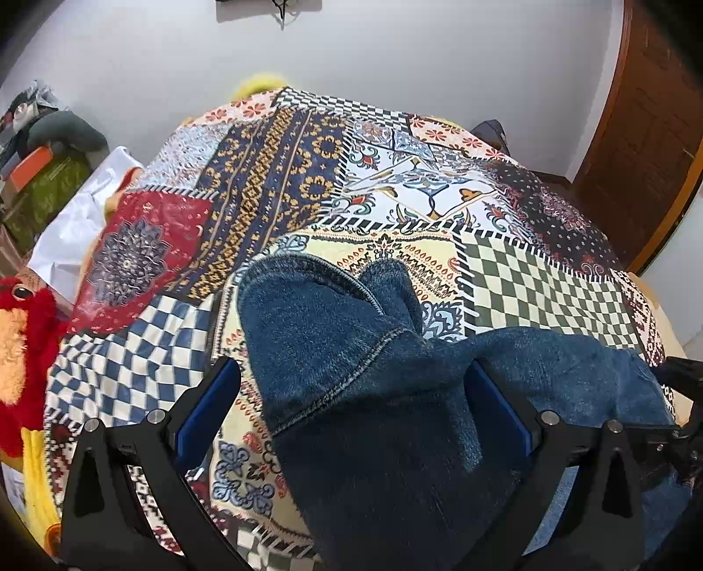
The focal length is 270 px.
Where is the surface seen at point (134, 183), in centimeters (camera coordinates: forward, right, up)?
(27.3, -31.4, 14.2)

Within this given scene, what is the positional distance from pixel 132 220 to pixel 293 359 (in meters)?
0.31

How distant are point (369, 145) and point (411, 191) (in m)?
0.15

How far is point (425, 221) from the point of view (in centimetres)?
22.1

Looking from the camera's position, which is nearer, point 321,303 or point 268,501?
point 321,303

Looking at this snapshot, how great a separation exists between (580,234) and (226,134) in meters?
0.54

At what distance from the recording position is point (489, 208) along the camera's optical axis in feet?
0.78

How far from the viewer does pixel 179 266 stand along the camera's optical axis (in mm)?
249

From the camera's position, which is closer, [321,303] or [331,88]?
[321,303]

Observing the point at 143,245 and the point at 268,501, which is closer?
the point at 268,501

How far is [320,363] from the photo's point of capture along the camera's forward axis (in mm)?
97

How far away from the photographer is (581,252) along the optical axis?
257mm

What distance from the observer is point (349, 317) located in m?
0.10

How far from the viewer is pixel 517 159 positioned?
4.644 ft

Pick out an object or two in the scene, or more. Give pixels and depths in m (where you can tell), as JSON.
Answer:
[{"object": "white bag", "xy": [75, 220]}, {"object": "patchwork bedspread", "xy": [273, 176], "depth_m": 0.298}, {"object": "red plush toy", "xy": [18, 334]}, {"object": "wooden door", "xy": [637, 132]}]

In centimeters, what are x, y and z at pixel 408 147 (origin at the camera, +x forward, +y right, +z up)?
(36.7, 8.4, 20.4)

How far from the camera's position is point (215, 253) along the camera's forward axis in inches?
9.84

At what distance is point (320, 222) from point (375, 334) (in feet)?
0.48
